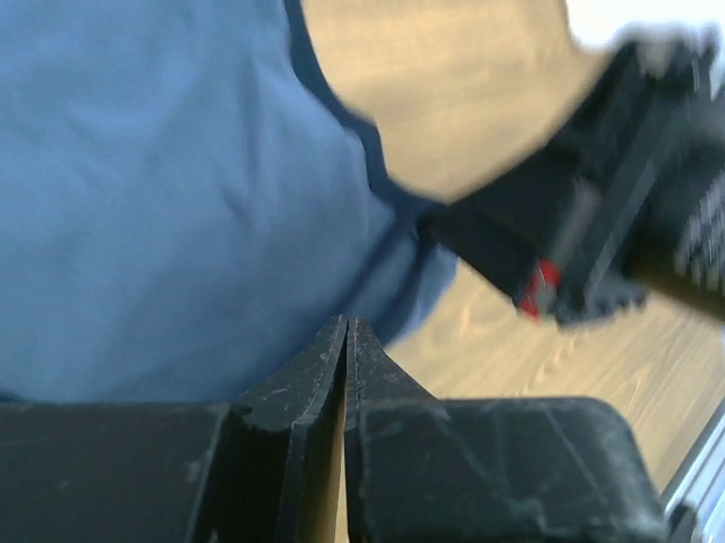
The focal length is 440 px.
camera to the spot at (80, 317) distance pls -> Somewhere near 16.3 centimetres.
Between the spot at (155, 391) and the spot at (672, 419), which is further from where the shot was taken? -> The spot at (672, 419) is the farther one.
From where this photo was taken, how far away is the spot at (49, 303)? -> That's 15.7 centimetres.
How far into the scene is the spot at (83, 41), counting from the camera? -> I'd estimate 16.6 centimetres.
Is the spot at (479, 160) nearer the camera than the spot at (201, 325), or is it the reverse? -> The spot at (201, 325) is the nearer one.
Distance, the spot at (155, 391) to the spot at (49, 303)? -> approx 5.0 centimetres
